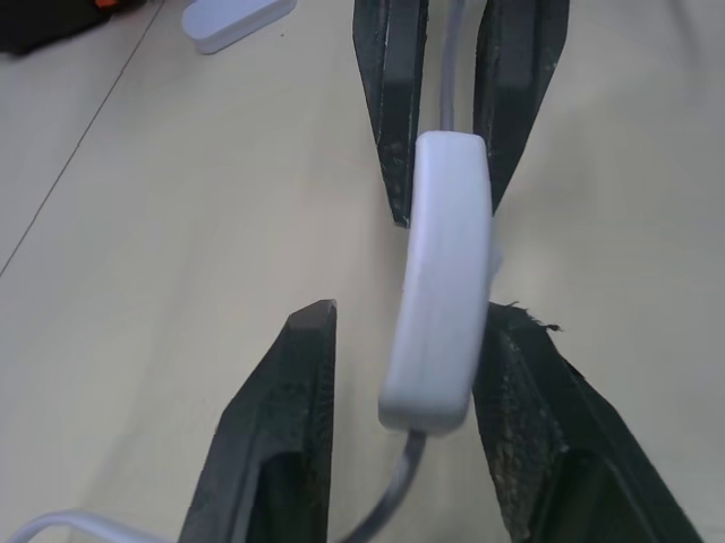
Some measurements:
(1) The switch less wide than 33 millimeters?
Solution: Yes
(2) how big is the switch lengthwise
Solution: Approximately 53 millimeters
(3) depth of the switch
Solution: Approximately 72 millimeters
